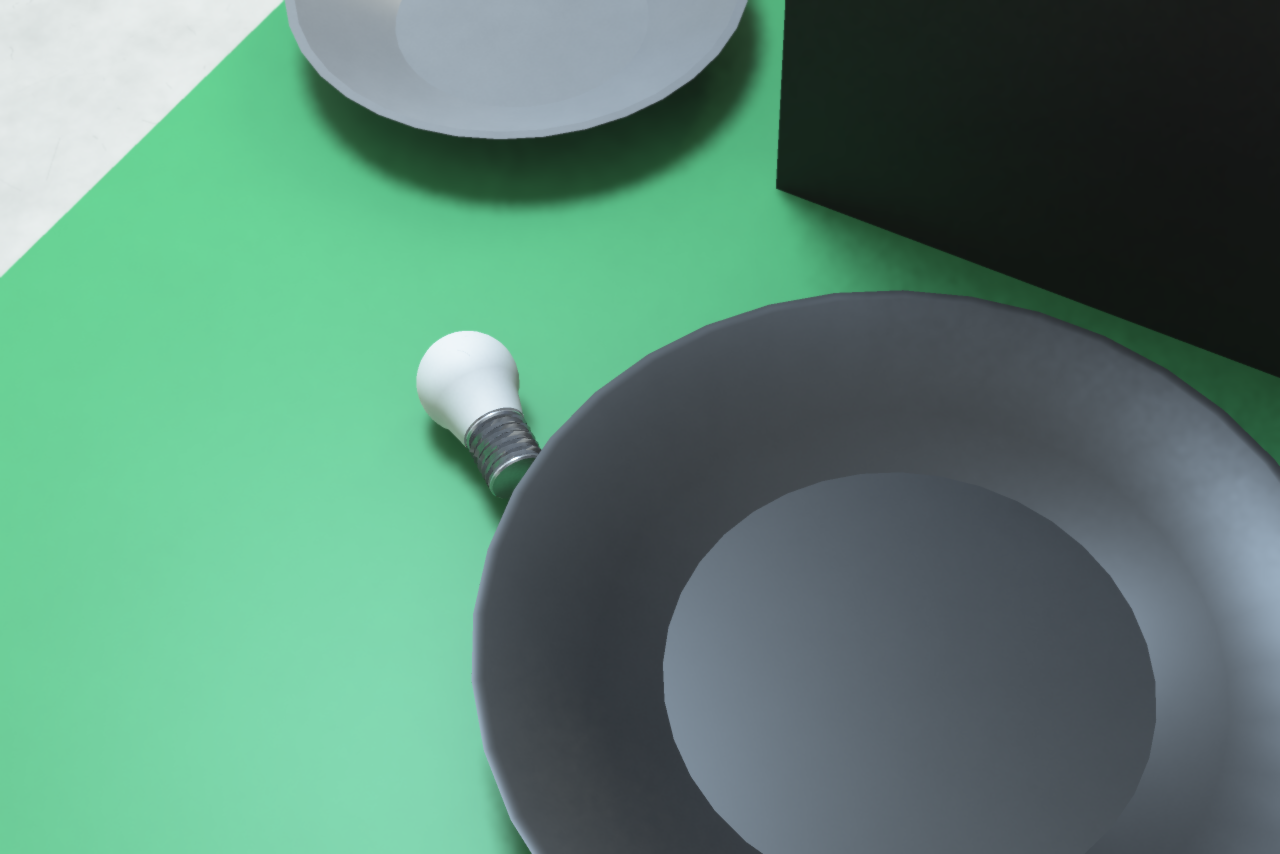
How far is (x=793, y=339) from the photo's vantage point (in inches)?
19.34

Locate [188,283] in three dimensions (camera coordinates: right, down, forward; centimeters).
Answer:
(-12.9, -4.1, 53.5)

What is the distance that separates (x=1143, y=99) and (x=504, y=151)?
195mm

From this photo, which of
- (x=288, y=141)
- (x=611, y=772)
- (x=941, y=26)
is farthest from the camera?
(x=288, y=141)

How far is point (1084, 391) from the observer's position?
0.482m

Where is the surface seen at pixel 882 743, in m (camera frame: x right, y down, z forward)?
(0.057, 0.075, 0.440)

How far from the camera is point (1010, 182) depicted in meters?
0.502

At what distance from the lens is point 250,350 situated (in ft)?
1.707

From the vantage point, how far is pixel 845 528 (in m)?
0.476

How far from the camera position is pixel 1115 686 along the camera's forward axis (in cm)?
44.7

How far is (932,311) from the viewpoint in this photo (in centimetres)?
49.2

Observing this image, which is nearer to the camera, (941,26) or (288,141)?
(941,26)

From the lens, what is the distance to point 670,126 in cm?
56.9

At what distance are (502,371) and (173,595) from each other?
0.101m

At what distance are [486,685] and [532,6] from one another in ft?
0.842

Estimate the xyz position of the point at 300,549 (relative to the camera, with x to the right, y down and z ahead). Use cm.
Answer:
(-8.7, 3.2, 48.1)

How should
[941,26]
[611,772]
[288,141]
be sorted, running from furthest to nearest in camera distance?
1. [288,141]
2. [941,26]
3. [611,772]

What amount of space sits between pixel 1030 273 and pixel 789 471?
0.322 feet

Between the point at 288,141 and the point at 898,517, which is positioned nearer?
the point at 898,517

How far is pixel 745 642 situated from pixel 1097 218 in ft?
0.492

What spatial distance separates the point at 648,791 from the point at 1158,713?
123 millimetres

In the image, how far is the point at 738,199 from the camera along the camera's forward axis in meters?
0.550
